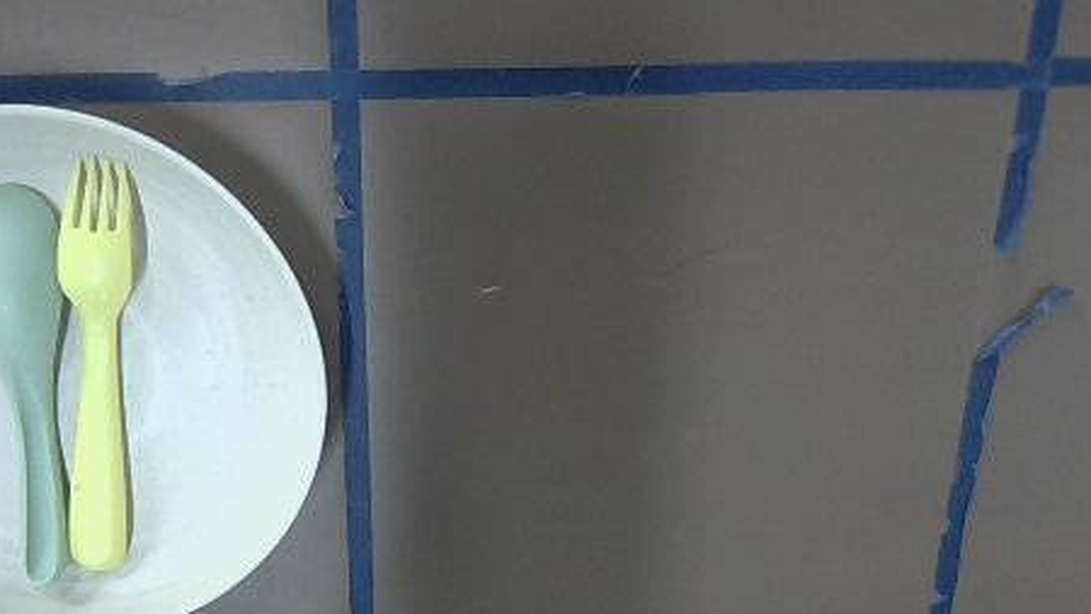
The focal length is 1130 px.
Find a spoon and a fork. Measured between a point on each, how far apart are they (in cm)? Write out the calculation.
Spoon: at (13, 231), depth ≈ 39.1 cm
Fork: at (100, 207), depth ≈ 38.9 cm
Gap in the image plane ≈ 3.2 cm
Depth gap = 39.1 − 38.9 = 0.2 cm
Total distance = √(gap in the image plane² + depth gap²) = √(3.2² + 0.2²) = 3.2 cm
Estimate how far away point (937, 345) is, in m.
0.427
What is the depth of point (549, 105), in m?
0.394
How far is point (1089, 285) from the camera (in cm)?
41.9
